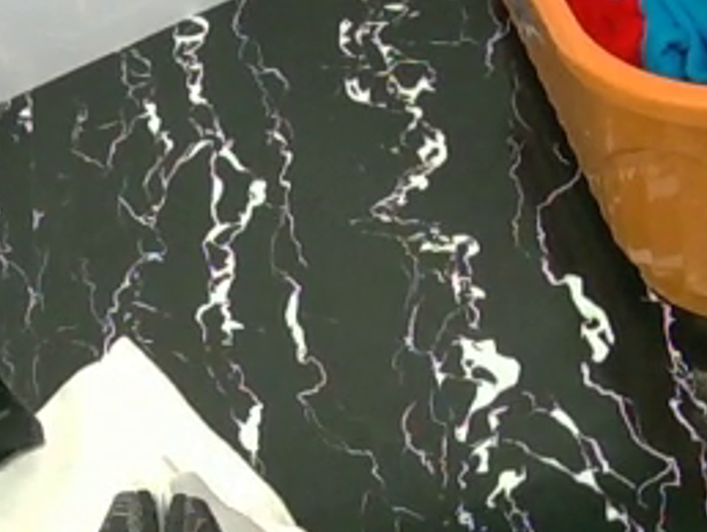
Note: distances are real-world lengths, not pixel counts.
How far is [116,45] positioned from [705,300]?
460mm

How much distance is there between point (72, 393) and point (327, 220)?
17.8 cm

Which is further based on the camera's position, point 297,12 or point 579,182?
point 297,12

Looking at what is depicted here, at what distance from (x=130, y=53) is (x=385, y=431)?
37.5cm

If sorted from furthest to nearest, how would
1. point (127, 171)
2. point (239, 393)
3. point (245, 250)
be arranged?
point (127, 171) > point (245, 250) > point (239, 393)

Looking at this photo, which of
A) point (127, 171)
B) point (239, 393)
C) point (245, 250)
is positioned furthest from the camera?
point (127, 171)

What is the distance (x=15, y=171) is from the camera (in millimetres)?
738

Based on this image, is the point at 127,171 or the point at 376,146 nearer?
the point at 376,146

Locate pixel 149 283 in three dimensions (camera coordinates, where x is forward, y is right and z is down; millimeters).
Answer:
(642, -123, 10)

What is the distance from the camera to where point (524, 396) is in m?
0.529

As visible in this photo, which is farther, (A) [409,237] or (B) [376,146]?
(B) [376,146]

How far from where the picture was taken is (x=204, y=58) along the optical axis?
29.29 inches

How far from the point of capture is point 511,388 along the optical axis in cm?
53.5

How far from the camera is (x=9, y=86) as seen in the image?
783mm

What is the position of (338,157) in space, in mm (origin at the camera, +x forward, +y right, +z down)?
(654, -11, -63)

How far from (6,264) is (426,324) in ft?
0.958

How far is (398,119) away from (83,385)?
0.242 m

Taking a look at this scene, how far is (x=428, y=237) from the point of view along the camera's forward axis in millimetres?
601

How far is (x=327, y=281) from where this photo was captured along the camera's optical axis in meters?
0.604

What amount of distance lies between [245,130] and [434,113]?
0.121 meters

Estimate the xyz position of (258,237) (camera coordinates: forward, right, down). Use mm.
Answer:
(636, -57, -17)

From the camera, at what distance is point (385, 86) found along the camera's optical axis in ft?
2.221

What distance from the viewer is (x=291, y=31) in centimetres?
73.2
